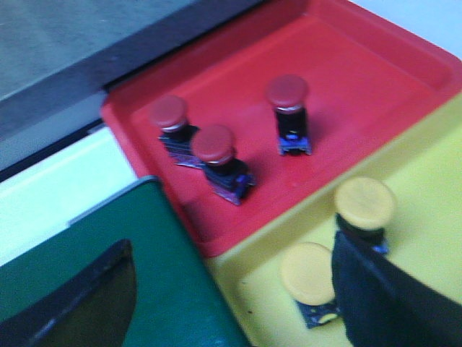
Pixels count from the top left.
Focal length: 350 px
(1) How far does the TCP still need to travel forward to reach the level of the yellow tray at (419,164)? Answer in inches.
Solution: 8.3 inches
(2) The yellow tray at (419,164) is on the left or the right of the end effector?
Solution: Right
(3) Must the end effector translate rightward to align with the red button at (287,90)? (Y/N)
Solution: Y
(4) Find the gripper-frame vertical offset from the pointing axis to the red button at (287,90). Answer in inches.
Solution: Up 0.9 inches
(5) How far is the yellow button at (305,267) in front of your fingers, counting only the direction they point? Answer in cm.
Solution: 8.4 centimetres
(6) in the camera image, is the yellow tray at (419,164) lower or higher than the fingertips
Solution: Higher
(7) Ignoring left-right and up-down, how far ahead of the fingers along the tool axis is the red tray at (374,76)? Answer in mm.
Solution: 308 millimetres
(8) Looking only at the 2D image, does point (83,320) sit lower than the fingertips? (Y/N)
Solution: Y
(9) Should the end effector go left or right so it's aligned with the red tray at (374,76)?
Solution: Right
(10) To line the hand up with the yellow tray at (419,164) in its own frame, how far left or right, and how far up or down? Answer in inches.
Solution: Right 6.7 inches, down 1.7 inches
